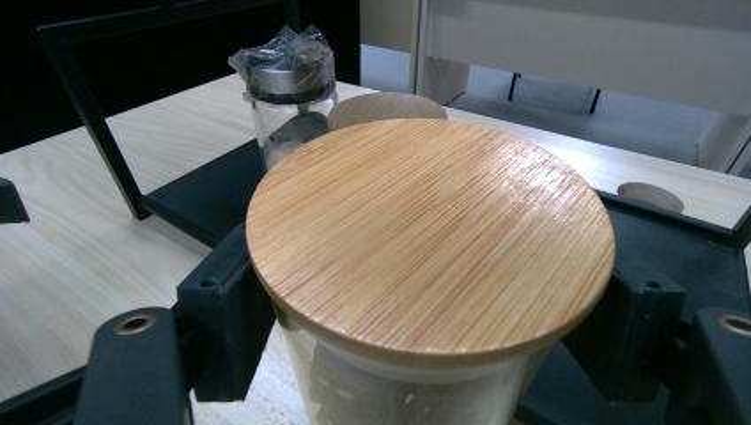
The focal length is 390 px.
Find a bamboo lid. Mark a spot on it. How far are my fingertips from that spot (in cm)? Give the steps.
Where the fingertips would meet: pixel (405, 235), depth ≈ 11.2 cm
Bamboo lid: pixel (431, 247), depth ≈ 5.6 cm
Forward = object depth - fingertip depth = 5.6 - 11.2 = -5.6 cm
Right of the fingertips ≈ -0.1 cm
Down from the fingertips ≈ -0.2 cm
Straight-line distance = sqrt(forward^2 + right^2 + down^2) = sqrt((-5.6)^2 + (-0.1)^2 + (-0.2)^2) = 5.6 cm
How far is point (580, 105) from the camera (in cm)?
206.7
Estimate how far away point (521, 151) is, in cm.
7.5
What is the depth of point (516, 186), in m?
0.066
